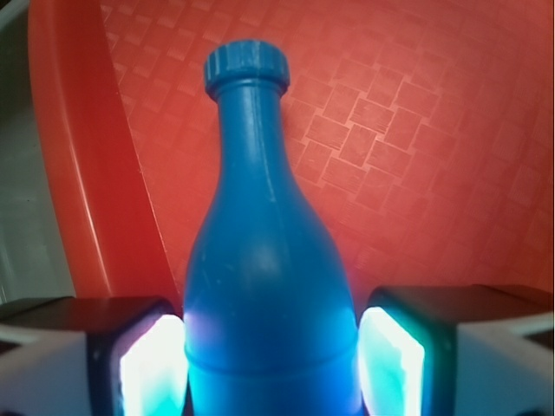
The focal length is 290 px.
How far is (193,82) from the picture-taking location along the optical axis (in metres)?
0.111

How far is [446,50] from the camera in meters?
0.099

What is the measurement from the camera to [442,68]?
99 millimetres

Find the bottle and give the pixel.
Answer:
(270, 287)

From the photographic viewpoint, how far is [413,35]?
101 mm

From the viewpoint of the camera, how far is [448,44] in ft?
0.324
